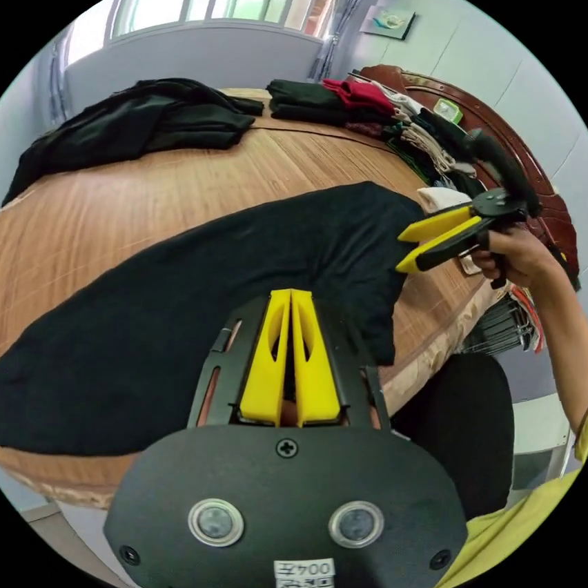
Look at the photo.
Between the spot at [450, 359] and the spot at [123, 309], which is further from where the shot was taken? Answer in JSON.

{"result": "spot at [450, 359]"}

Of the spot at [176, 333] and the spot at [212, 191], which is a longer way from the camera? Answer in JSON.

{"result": "spot at [212, 191]"}

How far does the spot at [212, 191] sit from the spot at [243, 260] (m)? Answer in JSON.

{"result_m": 0.238}

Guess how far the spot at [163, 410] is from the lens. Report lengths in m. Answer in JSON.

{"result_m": 0.164}

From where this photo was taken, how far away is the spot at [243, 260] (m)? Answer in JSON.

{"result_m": 0.275}

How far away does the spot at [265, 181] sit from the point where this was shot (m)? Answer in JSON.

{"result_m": 0.440}

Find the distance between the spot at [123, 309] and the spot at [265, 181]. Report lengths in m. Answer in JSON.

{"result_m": 0.418}

